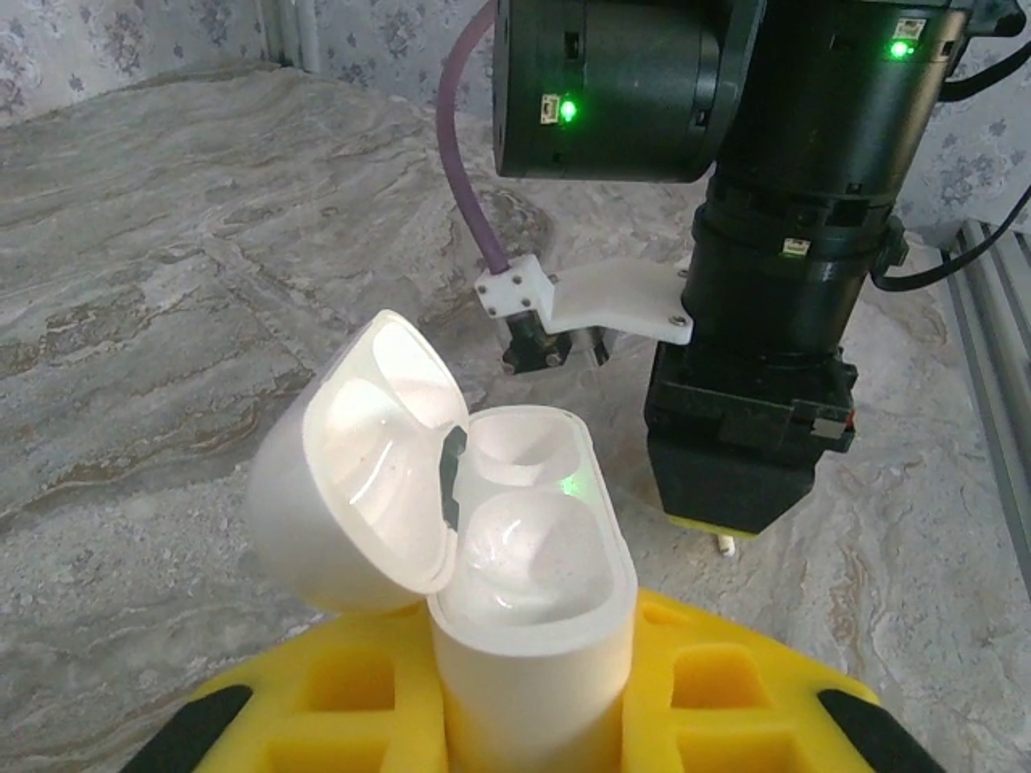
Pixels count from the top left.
Input: What's the real length of the lid, longest dimension? Round it. Write numbers in words.
Output: three centimetres
Input: How wide does the hand have to open to take the lid? Round it. Write numbers in words.
Output: two centimetres
Input: Give the depth of the white case relative to the camera. Round it. Write numbers in words.
Output: six centimetres
Input: Quick one: depth of the lid? Round it. Write numbers in words.
Output: six centimetres
